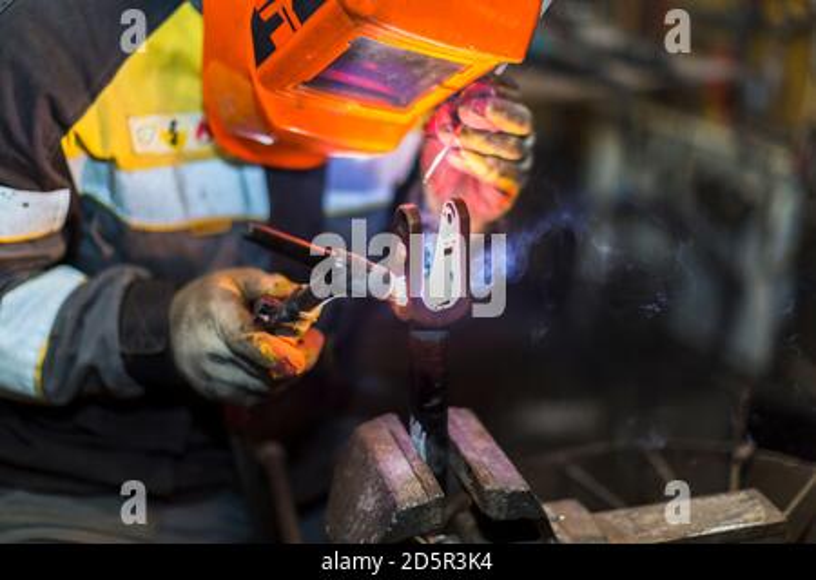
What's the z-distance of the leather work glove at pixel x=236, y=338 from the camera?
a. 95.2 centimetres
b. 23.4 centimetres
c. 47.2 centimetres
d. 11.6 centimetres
a
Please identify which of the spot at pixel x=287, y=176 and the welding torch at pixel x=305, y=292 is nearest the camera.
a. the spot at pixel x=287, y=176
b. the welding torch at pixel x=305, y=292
b
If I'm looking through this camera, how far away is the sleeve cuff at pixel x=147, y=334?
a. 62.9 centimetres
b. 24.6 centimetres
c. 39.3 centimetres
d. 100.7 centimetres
d
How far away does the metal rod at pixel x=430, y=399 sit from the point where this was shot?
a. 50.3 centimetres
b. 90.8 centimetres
b
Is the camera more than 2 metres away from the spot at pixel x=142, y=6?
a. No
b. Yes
a
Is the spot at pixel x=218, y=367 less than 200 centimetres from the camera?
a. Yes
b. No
a
